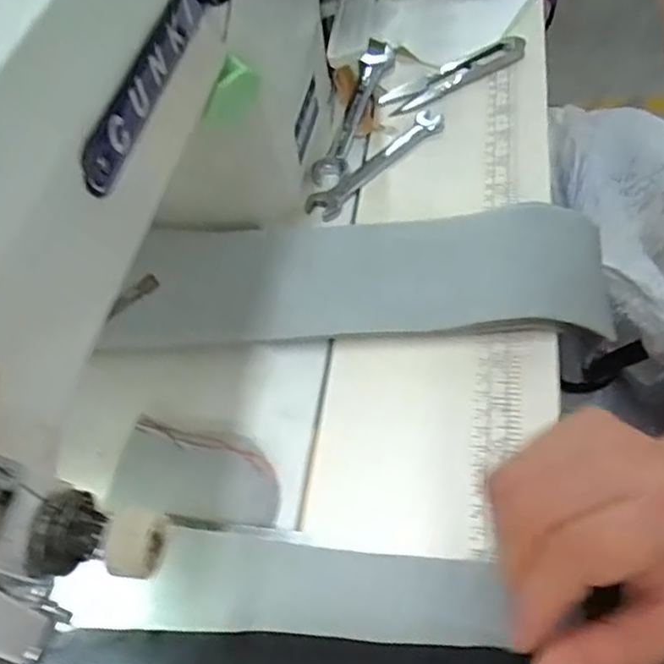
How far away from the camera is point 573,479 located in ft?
0.786

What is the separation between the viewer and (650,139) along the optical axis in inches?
41.13

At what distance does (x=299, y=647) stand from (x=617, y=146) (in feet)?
3.240

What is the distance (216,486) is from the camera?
32.8cm

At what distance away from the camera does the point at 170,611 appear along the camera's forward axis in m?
0.292

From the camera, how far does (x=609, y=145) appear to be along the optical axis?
1025 millimetres

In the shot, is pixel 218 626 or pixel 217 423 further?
pixel 217 423

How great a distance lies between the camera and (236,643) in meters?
0.277

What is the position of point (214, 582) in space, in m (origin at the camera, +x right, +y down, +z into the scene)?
(-0.052, 0.111, 0.299)

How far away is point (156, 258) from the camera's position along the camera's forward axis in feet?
1.408

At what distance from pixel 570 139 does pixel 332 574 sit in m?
0.808

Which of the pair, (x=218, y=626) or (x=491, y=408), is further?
(x=491, y=408)

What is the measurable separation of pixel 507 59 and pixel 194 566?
398mm

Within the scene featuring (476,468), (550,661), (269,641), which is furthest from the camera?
(476,468)

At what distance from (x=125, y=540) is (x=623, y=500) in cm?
16.5

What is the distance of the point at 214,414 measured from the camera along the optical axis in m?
0.351

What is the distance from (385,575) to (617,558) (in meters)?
0.107

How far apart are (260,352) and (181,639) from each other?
148mm

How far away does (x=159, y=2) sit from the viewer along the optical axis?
241 millimetres

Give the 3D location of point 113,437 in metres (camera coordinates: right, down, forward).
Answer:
(-0.112, 0.054, 0.345)

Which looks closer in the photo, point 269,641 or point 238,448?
point 269,641

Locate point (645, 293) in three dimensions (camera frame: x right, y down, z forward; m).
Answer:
(0.340, -0.042, 0.710)

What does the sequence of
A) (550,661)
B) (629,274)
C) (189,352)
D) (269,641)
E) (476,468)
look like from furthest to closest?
(629,274) → (189,352) → (476,468) → (269,641) → (550,661)
